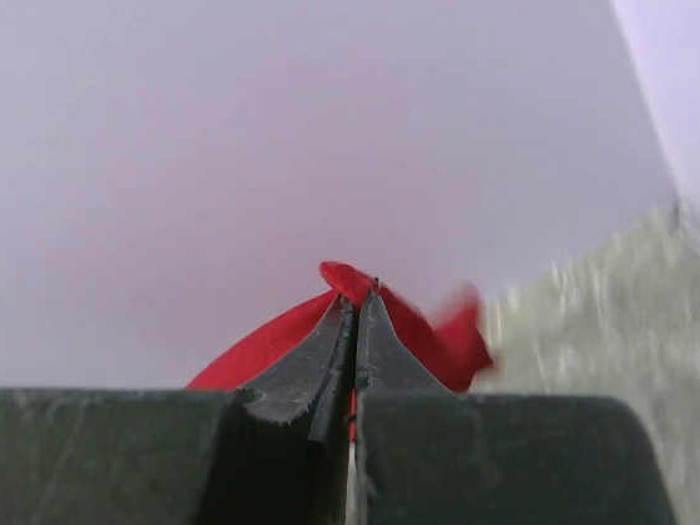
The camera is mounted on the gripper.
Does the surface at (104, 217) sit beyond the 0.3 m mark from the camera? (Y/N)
Y
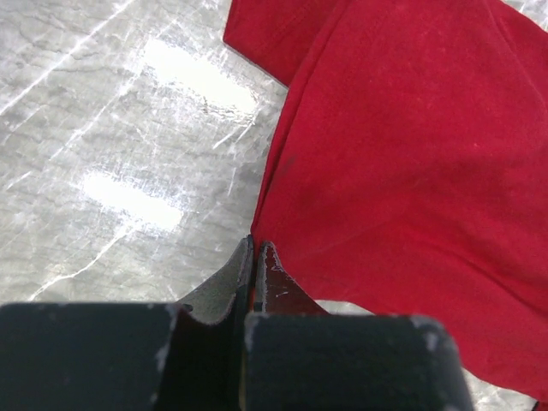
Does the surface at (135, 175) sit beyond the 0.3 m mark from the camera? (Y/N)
N
